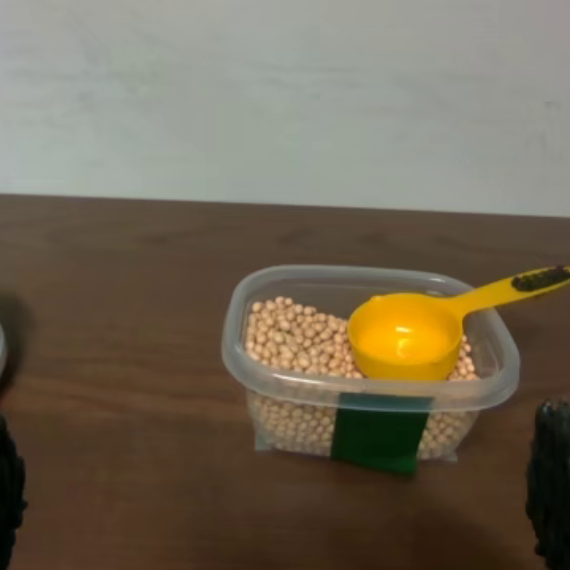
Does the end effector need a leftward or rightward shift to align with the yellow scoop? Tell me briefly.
In the photo, the yellow scoop is found to the right of the gripper.
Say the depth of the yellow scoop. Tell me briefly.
The z-distance from the camera to the yellow scoop is 11.7 inches.
